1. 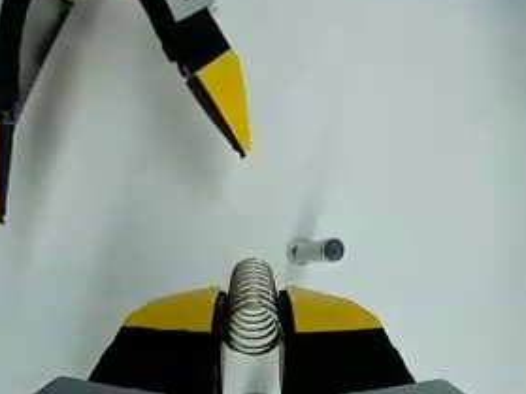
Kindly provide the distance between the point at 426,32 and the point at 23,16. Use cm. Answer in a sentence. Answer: It comes to 29.7 centimeters.
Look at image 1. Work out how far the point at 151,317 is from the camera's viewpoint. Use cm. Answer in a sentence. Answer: I'd estimate 9.3 centimeters.
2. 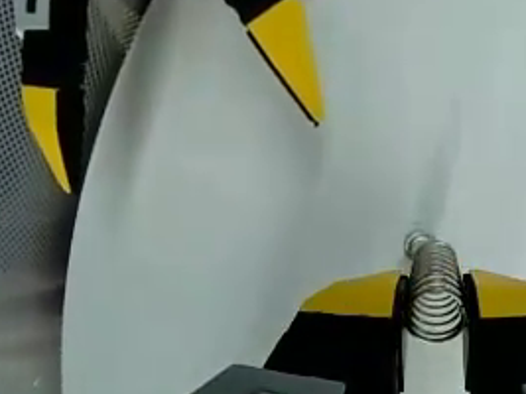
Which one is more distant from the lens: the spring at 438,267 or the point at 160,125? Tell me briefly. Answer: Looks like the point at 160,125.
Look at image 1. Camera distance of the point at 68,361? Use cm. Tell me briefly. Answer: Around 20.9 centimeters.
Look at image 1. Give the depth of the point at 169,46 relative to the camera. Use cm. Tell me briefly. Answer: Somewhere near 16.2 centimeters.
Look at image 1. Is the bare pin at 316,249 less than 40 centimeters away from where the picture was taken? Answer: Yep.
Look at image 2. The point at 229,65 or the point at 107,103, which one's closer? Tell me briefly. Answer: The point at 229,65, by the look of it.
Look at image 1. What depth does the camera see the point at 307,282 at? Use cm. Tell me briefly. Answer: 24.4 centimeters, roughly.
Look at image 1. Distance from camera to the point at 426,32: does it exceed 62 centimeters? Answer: Nope.
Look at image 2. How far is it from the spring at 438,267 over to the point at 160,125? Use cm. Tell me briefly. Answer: Somewhere around 17.5 centimeters.
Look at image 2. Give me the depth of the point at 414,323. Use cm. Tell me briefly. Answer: Depth: 10.2 centimeters.
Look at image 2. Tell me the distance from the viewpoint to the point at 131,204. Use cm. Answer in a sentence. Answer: I'd say 24.0 centimeters.
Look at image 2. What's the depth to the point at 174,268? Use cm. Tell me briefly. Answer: 23.1 centimeters from the camera.
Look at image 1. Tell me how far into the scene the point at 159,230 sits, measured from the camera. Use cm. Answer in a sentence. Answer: That's 23.3 centimeters.
